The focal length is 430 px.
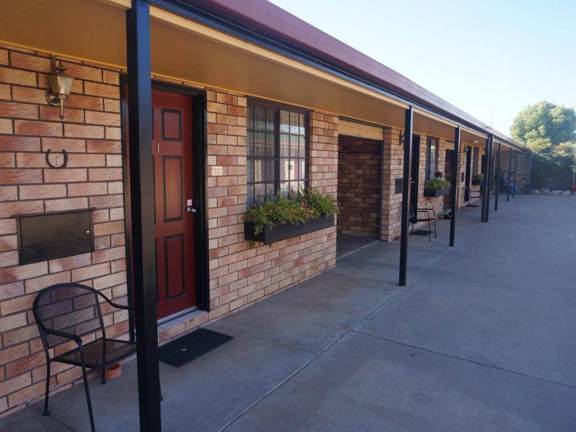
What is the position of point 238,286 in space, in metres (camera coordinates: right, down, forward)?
(-0.53, 0.75, 4.62)

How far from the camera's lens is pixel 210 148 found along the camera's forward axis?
4.11 metres

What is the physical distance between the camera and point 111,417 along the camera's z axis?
8.69 ft

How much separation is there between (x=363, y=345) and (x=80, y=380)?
7.49ft

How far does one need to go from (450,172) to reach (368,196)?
261 inches

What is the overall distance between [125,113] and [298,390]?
95.6 inches

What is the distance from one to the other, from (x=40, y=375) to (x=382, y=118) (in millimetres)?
5924

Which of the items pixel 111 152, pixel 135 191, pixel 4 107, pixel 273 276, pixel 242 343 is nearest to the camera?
pixel 135 191

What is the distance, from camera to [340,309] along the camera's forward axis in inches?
186

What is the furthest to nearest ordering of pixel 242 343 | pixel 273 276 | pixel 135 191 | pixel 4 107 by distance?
pixel 273 276 > pixel 242 343 > pixel 4 107 > pixel 135 191

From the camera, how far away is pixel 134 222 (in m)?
2.00

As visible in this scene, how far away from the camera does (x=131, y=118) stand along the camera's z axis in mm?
1950

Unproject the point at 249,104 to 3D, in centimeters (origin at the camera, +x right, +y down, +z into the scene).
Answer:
(-42, -122, 471)

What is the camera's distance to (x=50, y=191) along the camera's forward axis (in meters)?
2.81

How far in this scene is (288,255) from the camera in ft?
18.0

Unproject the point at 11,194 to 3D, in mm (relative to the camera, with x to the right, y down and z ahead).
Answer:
(-1694, -132, 2606)

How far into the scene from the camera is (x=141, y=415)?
214 cm

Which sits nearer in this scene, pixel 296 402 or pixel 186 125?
pixel 296 402

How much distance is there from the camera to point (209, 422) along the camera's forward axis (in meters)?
2.65

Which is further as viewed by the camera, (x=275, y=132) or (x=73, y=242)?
(x=275, y=132)

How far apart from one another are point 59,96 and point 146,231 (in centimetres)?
138

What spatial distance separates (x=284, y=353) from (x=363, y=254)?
4.27 metres

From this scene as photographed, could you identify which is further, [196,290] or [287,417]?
[196,290]
